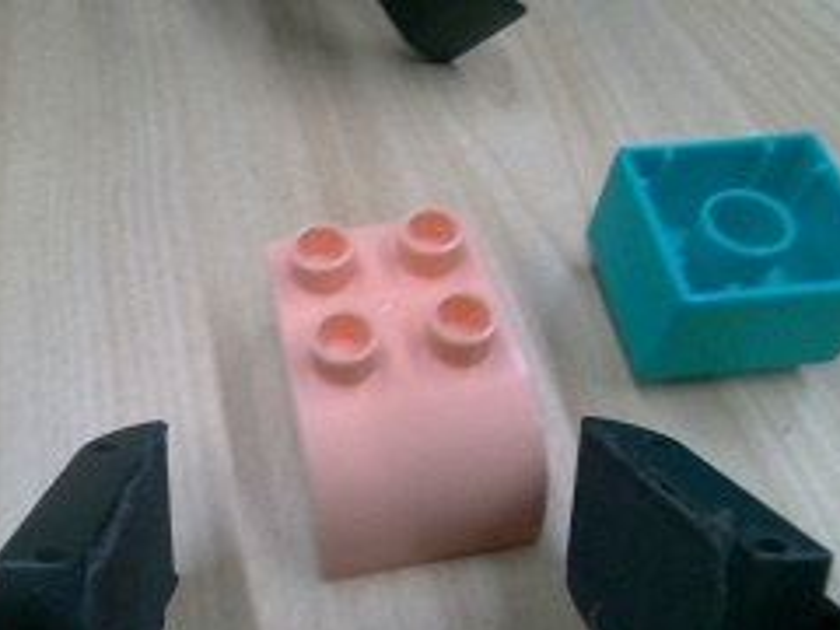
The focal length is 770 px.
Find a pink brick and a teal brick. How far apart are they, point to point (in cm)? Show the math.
Pink brick: pixel (407, 397), depth: about 9.7 cm
Teal brick: pixel (743, 253), depth: about 10.7 cm
Offset across the image: about 5.3 cm
Depth offset = 10.7 - 9.7 = 1.0 cm
Distance = sqrt(offset across the image^2 + depth offset^2) = sqrt(5.3^2 + 1.0^2) = 5.4 cm
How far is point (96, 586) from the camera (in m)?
0.065
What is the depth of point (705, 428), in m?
0.118
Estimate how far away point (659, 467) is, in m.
0.077
